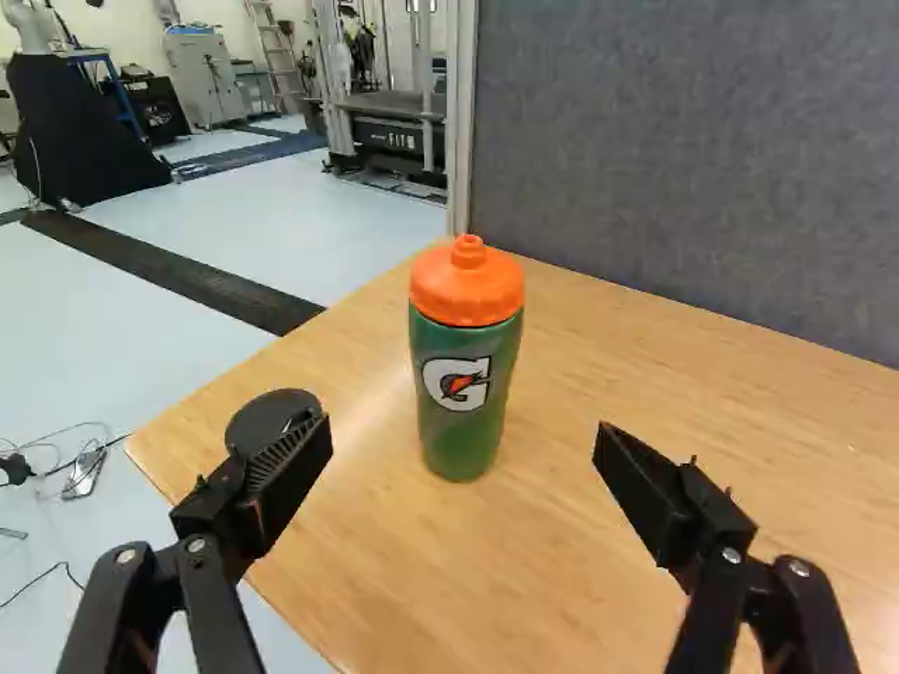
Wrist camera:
open gripper how much for the orange lid (metres)? -> ~0.063 m.
Find the distance between the orange lid and the camera. (Unit: metres) -> ~0.181 m.
camera to the grey divider located at (688, 150) distance pls
(Unit: metres) -> ~0.453 m.
What is the distance between the orange lid located at (467, 281) and the grey divider located at (688, 150), measured point to point (metres)? -> ~0.476 m.
